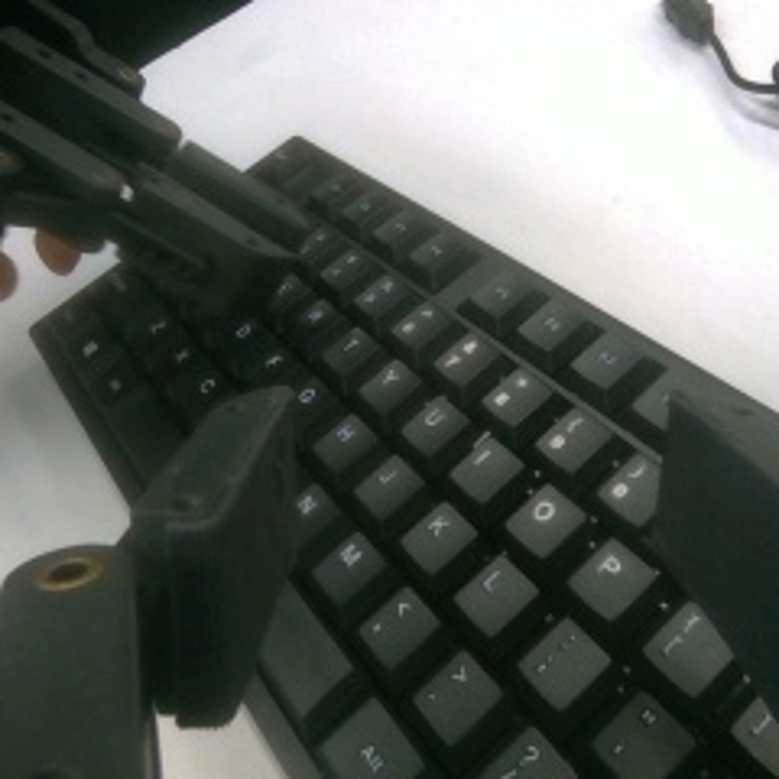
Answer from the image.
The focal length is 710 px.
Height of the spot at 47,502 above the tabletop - 0.000 meters
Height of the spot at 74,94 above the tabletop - 0.088 meters
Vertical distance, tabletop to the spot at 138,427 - 0.017 meters
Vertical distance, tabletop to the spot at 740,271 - 0.000 meters
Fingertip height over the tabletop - 0.070 meters
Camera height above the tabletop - 0.162 meters
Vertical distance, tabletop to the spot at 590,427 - 0.022 meters
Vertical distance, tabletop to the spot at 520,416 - 0.022 meters
